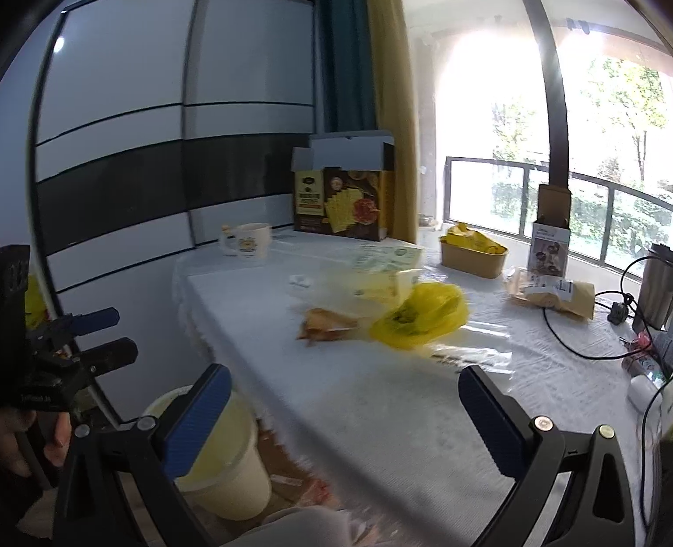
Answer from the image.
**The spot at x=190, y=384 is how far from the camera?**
92.0 cm

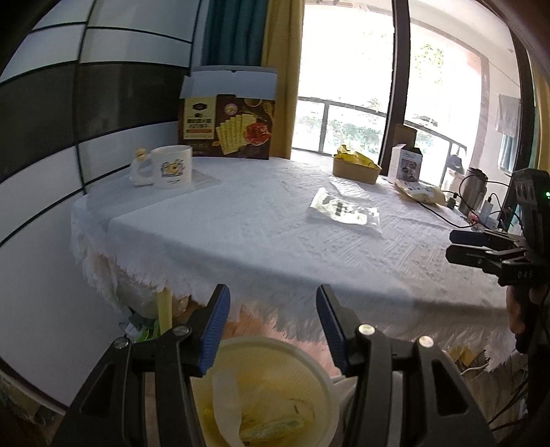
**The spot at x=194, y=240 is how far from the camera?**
27.4 cm

